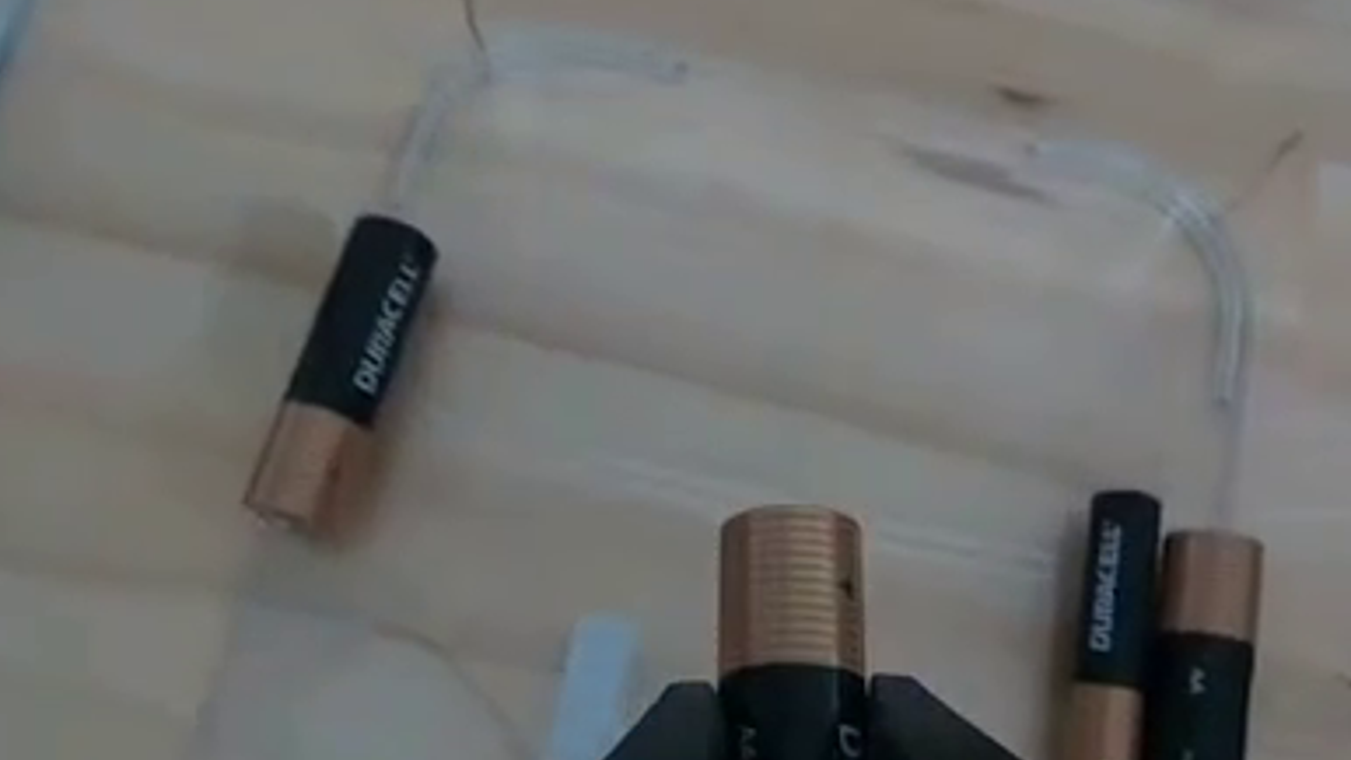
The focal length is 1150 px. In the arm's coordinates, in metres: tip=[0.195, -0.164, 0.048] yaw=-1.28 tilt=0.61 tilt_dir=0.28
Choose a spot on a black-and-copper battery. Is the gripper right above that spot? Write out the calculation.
Black-and-copper battery: at (789, 590)
Where the gripper would land: (769, 718)
Error right in the image ≈ 0.001 m
Error up in the image ≈ 0.010 m
Image right, in the arm's axes = (cos(yaw), sin(yaw)) = (cos(-1.28), sin(-1.28)) = (0.287, -0.958)
Image up, in the arm's axes = (-sin(yaw), cos(yaw)) = (0.958, 0.287)
Move = error right * image right + error up * image up = 0.001 * (0.287, -0.958) + 0.010 * (0.958, 0.287) = (0.010, 0.002) m
Target = tip + move = (0.195, -0.164) + (0.010, 0.002) = (0.205, -0.162) m
Distance to move = sqrt(0.010^2 + 0.002^2) = 0.010 m
Lined up (within 0.02 m)? 0.010 < 0.02, so yes
